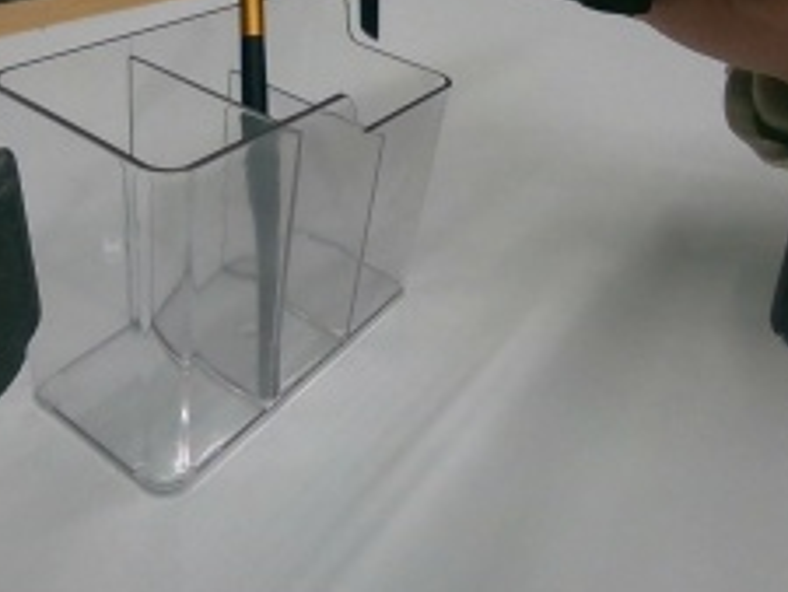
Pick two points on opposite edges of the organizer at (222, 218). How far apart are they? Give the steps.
Physical span ≈ 11.4 cm
Opposite edges: (182, 23), (286, 394)
Span in the image = √((286 − 182)² + (394 − 23)²) = 385 px
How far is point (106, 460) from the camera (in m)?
0.209
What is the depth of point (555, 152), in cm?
41.0
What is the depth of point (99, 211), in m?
0.162
